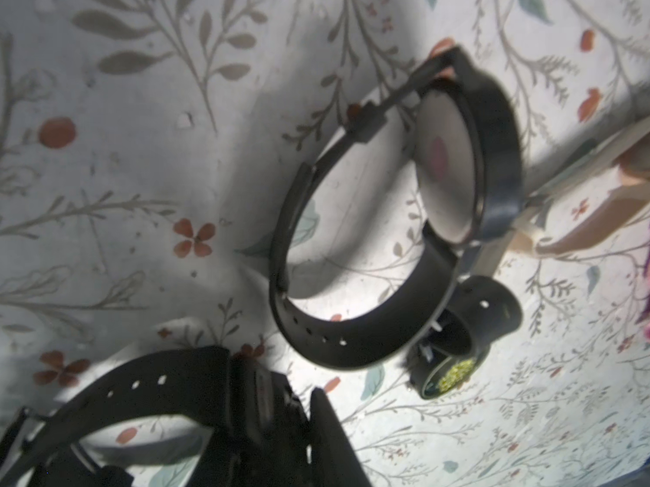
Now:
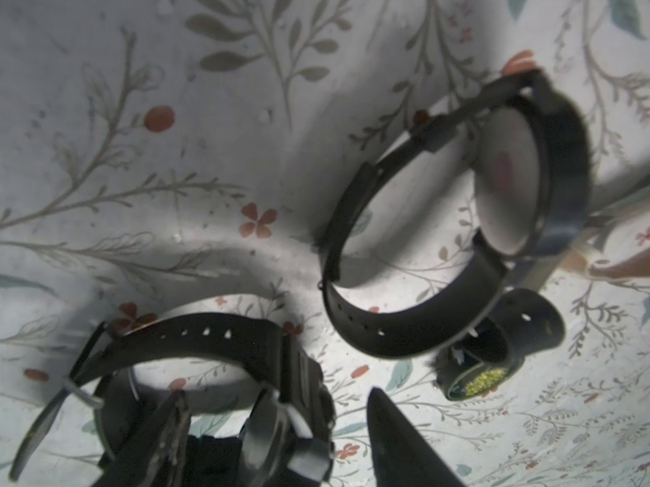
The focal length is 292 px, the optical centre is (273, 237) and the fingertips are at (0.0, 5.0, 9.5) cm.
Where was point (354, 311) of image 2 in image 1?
[313, 322]
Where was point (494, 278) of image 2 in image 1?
[446, 268]
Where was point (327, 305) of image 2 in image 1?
[279, 323]
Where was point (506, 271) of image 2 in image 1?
[456, 259]
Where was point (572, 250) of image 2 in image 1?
[517, 231]
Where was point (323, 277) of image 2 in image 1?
[270, 293]
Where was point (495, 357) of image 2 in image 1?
[461, 349]
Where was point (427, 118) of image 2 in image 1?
[359, 110]
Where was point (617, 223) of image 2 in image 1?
[553, 200]
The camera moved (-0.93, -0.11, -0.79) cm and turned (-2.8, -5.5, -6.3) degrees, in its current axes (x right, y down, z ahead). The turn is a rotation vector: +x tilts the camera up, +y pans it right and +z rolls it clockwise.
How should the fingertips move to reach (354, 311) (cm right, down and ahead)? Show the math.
Match in image 1: (313, 322)
Lens distortion: small
Without the rotation = (313, 322) rotated by (2.8, 5.5, 6.3) degrees = (332, 313)
Parallax in x = 332 − 354 = -22 px
Pixels from centre = 332 − 273 = 59 px
Depth = (focal length × move right − pixels from centre × move ahead) / parallax = (292 × (-0.93) − 59 × (-0.79)) / (-22) = (-271.56 − (-46.61)) / (-22) = -224.95 / (-22) = 10.2 cm
Right of the camera ≈ 2.8 cm
Down from the camera ≈ 2.4 cm
Offset = (right, down, depth) − fingertips = (2.8, 2.4, 10.2) − (0.0, 5.0, 9.5) = (2.8, -2.6, 0.7) cm
Would the fingertips close on that exact spot? no
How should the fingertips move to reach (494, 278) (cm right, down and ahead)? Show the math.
Match in image 1: (446, 268)
Lens distortion: small
Without the rotation = (446, 268) rotated by (2.8, 5.5, 6.3) degrees = (481, 277)
Parallax in x = 481 − 494 = -13 px
Pixels from centre = 481 − 273 = 208 px
Depth = (focal length × move right − pixels from centre × move ahead) / parallax = (292 × (-0.93) − 208 × (-0.79)) / (-13) = (-271.56 − (-164.32)) / (-13) = -107.24 / (-13) = 8.2 cm
Right of the camera = (x − centre x) × depth / focal length = (494 − 273) × 8.2 / 292 = 6.2 cm
Down from the camera = (y − centre y) × depth / focal length = (278 − 237) × 8.2 / 292 = 1.2 cm
Offset = (right, down, depth) − fingertips = (6.2, 1.2, 8.2) − (0.0, 5.0, 9.5) = (6.2, -3.8, -1.3) cm
Would the fingertips close on that exact spot? no
